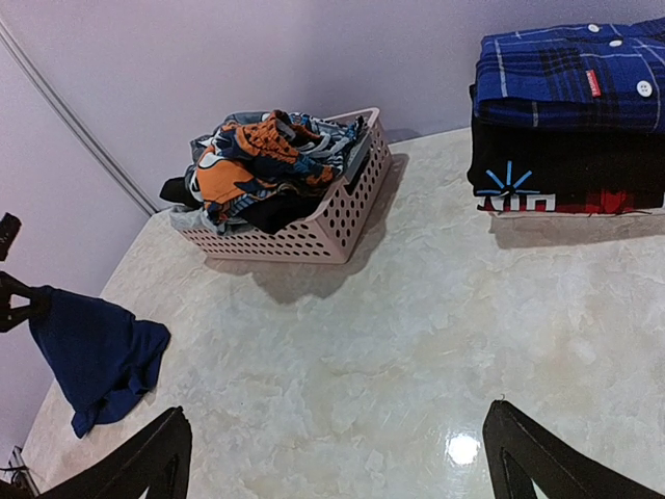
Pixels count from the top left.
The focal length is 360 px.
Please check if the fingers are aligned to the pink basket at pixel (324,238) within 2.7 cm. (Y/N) N.
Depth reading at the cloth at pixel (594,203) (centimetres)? 24.9 cm.
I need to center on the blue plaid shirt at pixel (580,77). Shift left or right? Right.
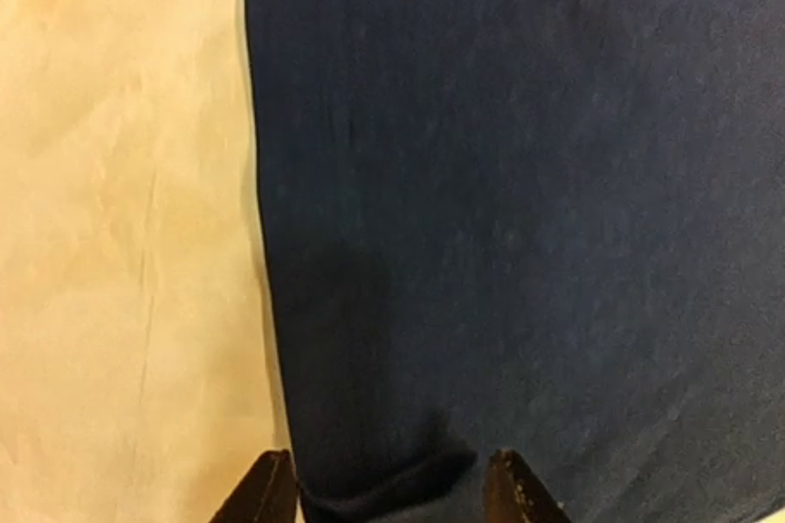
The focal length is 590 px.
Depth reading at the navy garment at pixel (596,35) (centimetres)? 14.9 cm.
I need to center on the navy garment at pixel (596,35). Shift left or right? Right.
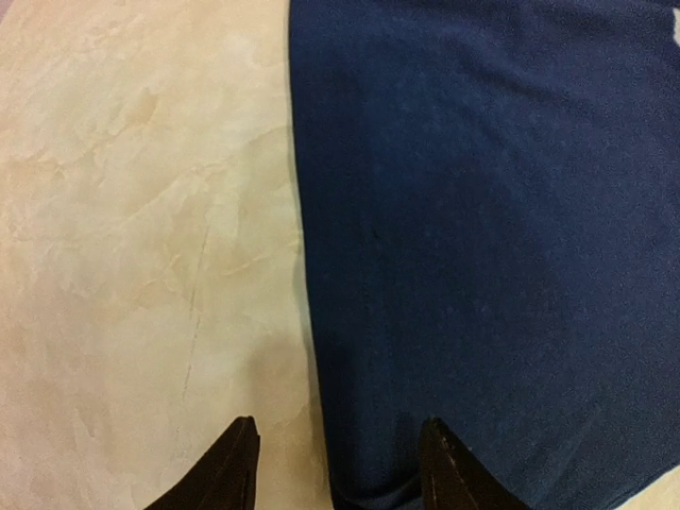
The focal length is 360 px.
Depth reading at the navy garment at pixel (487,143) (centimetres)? 13.3 cm.
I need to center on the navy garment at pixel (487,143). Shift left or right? Right.
